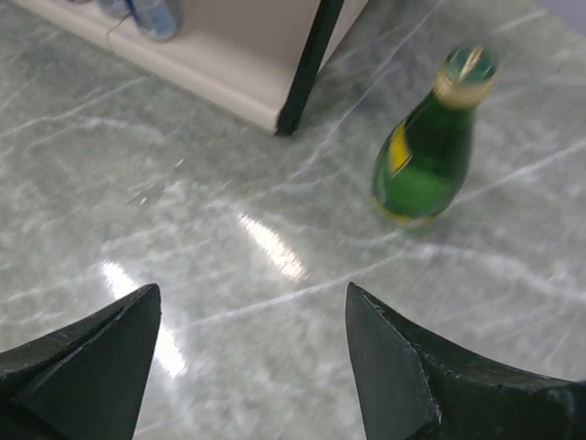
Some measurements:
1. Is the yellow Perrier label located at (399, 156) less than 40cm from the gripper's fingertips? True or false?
True.
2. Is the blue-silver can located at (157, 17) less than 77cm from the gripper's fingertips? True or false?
True.
